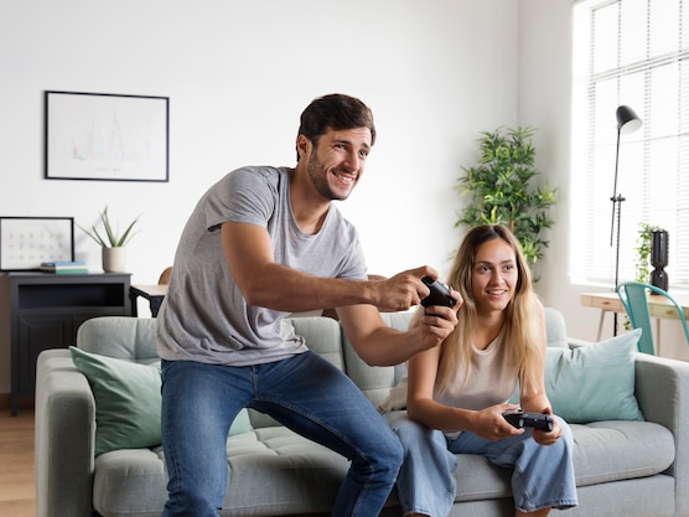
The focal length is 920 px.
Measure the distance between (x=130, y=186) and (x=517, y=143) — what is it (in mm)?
2675

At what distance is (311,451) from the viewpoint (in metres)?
2.64

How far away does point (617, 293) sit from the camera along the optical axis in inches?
184

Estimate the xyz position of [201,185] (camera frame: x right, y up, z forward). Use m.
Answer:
(-0.94, 0.48, 6.06)

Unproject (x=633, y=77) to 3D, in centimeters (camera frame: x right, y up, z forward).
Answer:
(178, 111, 566)

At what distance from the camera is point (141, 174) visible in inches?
235

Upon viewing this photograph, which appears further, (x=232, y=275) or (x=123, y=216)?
(x=123, y=216)

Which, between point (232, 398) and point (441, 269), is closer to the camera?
point (232, 398)

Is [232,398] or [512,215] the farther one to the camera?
[512,215]

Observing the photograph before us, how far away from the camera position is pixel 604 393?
315cm

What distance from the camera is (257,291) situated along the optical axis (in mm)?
2085

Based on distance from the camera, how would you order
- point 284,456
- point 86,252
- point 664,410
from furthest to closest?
point 86,252
point 664,410
point 284,456

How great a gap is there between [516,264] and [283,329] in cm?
75

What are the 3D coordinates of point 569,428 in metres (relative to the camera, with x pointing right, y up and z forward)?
(0.69, -0.52, 2.83)

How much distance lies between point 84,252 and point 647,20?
375 centimetres

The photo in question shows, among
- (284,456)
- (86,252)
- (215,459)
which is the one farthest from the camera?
(86,252)

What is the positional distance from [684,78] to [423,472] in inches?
139

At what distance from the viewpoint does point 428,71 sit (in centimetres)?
656

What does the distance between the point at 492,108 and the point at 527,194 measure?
0.70 m

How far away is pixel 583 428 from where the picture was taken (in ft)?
9.92

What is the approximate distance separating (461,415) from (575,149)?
13.2 feet

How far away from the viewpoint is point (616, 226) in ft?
19.2

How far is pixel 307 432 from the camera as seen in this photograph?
7.88 ft
